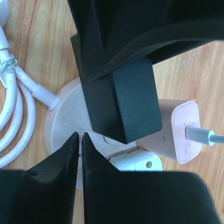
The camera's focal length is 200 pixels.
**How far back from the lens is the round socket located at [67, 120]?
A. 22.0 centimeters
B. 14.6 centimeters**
B

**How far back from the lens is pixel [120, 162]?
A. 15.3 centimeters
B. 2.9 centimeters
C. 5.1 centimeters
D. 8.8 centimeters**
A

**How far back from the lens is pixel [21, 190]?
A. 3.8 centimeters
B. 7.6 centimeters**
A

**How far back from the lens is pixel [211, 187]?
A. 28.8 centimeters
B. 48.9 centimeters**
A

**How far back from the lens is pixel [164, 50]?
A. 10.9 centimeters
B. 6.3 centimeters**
A

